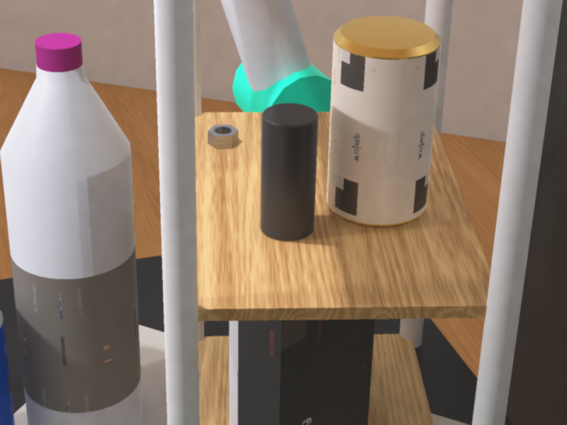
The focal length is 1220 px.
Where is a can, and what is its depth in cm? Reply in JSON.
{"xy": [382, 120], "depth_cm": 74.2}
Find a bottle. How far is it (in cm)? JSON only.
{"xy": [72, 247], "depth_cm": 82.4}
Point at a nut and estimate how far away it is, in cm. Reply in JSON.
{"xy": [222, 137], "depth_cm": 87.5}
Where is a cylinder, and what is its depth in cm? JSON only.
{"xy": [288, 171], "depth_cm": 74.1}
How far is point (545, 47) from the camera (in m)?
0.620
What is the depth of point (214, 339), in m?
1.031
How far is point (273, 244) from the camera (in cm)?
76.2
